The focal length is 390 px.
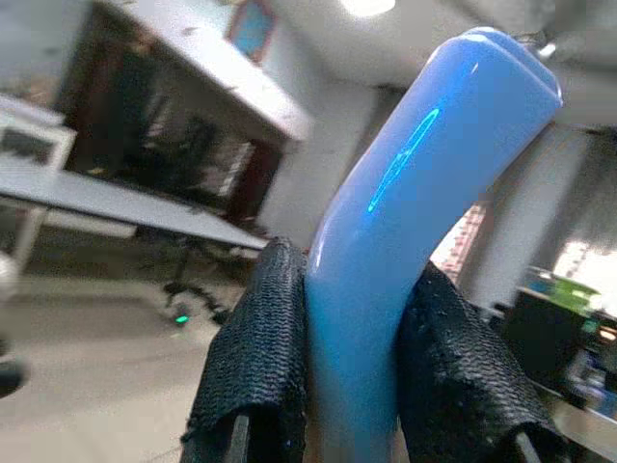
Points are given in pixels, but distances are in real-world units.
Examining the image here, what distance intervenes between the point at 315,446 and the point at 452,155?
0.06 metres

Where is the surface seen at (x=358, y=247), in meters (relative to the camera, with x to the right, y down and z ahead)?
(0.009, 0.004, 0.073)

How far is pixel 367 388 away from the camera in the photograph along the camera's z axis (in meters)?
0.07

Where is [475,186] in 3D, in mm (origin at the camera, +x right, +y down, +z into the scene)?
(31, -7, 73)

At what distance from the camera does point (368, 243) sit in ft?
0.24

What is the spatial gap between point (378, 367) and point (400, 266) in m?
0.02

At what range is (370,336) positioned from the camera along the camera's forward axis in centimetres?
7.3

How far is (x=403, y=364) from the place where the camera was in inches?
2.79

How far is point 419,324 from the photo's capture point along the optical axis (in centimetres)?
7.0

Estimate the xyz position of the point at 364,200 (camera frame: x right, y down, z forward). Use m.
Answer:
(0.011, -0.005, 0.074)

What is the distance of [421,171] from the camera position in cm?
7.1

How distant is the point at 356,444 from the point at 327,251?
0.04 meters

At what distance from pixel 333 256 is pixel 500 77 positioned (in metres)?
0.04

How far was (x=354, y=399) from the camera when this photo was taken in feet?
0.24

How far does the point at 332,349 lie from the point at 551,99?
6.1 cm

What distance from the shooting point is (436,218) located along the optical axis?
7.2 cm

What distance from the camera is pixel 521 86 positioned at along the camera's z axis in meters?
0.07
